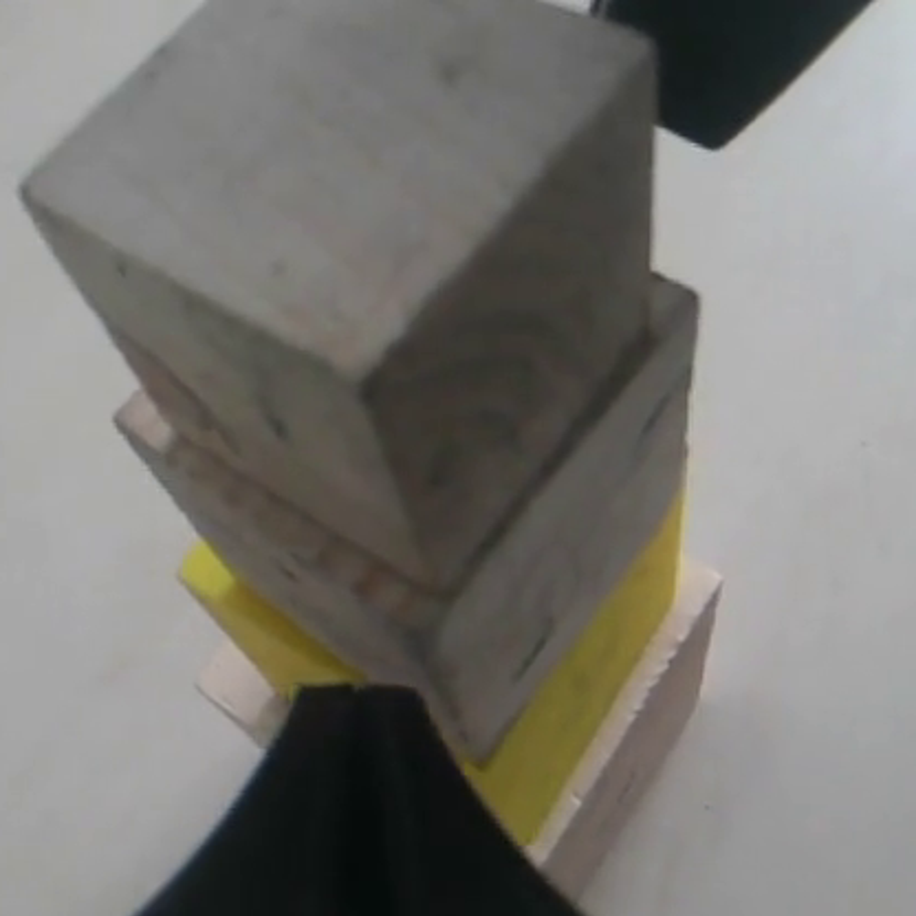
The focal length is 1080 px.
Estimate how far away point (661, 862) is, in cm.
26.7
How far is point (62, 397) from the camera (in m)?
0.380
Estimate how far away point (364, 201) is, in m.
0.083
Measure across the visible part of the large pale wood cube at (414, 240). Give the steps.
Physical size ≈ 5.3 cm
Opposite edges: (157, 54), (607, 379)
Size in the image = sqrt((607 - 157)^2 + (379 - 54)^2) = 555 px
